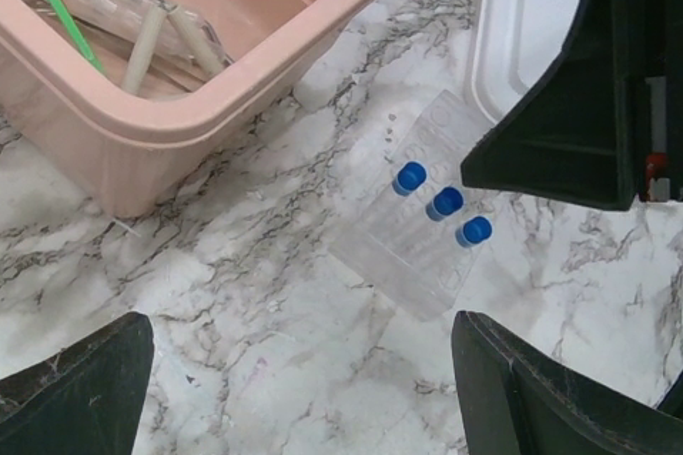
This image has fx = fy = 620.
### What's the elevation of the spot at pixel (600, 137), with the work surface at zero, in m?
0.170

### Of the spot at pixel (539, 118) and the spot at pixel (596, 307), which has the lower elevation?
spot at pixel (596, 307)

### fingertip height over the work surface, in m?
0.189

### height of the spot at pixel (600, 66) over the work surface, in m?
0.189

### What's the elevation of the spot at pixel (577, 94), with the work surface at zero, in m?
0.174

